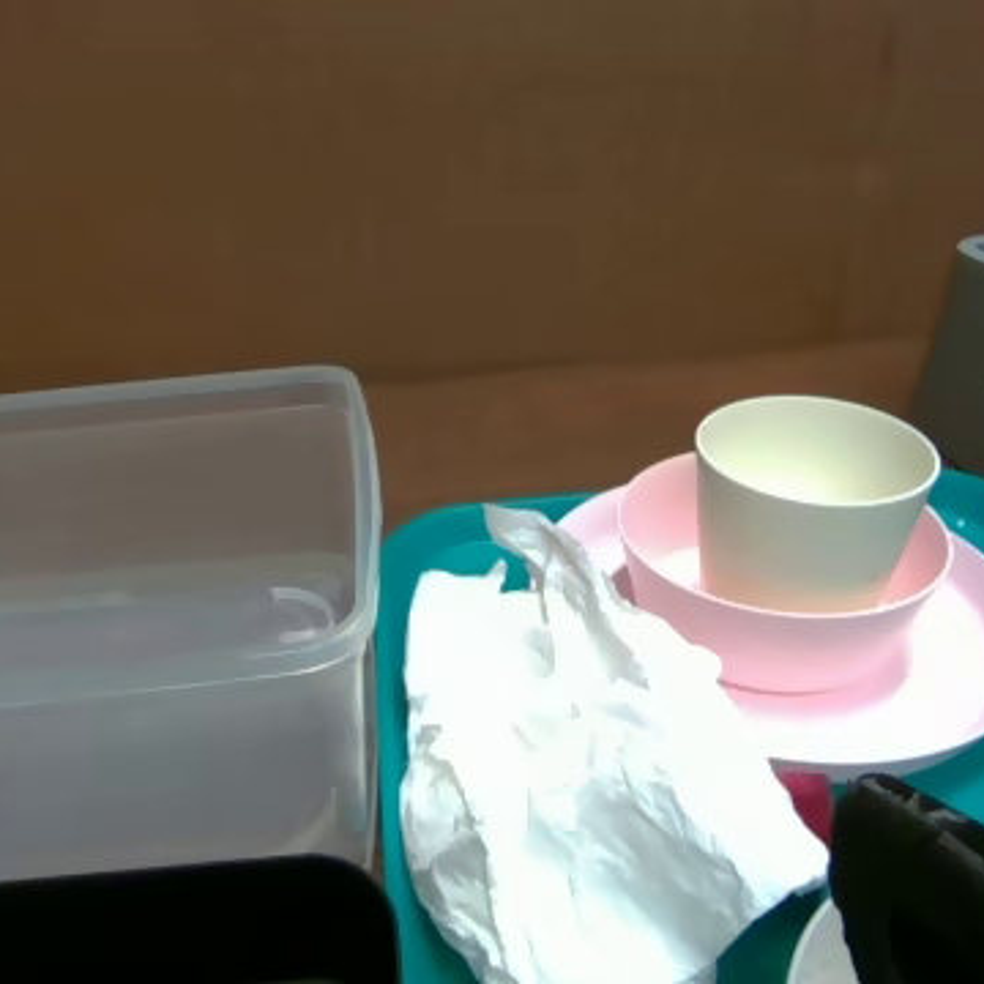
1. How would you describe where the white napkin at 608,837 is, relative to the fingers, on all three gripper axes?
right by 5.3 cm / down by 11.8 cm / forward by 10.5 cm
2. does the gripper need to shift right to line up with the pink plate at 881,725
(Y/N)
Y
3. Let me know the depth of the pink plate at 881,725.
30.5 cm
